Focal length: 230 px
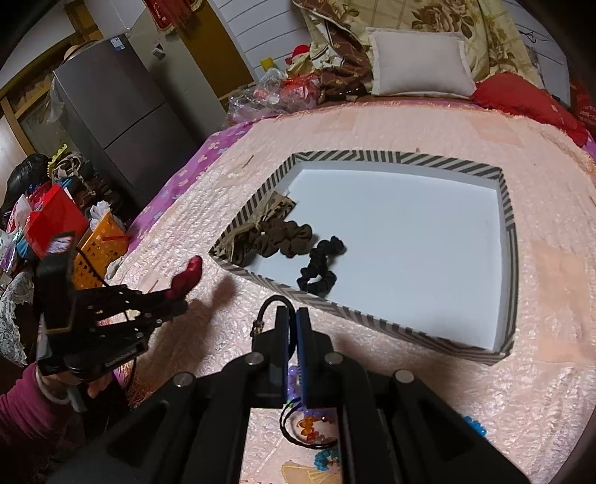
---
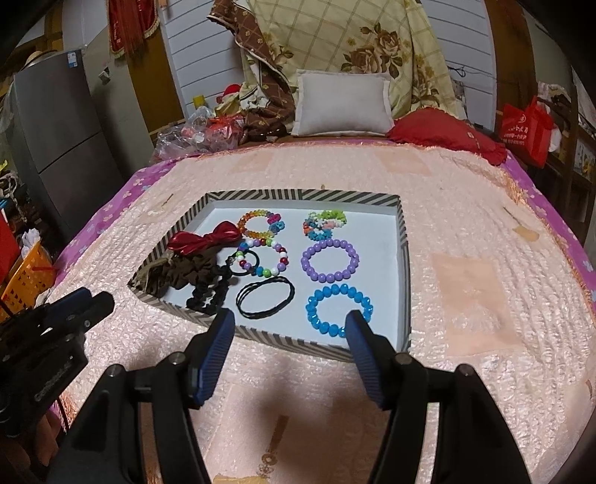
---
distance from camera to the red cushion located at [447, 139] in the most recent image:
465 millimetres
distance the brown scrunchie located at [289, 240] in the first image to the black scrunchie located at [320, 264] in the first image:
51 millimetres
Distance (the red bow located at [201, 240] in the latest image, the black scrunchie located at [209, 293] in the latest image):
79 millimetres
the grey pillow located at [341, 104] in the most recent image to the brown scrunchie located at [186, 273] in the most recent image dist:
851 millimetres
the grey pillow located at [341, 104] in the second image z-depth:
742 millimetres
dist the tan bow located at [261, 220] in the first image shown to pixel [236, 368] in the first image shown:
238 millimetres
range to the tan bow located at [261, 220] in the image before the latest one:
291 millimetres
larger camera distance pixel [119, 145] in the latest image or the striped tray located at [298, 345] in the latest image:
Pixel [119, 145] in the latest image
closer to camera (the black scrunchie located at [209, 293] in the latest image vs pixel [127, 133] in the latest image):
The black scrunchie located at [209, 293] in the latest image
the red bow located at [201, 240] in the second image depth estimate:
297 millimetres
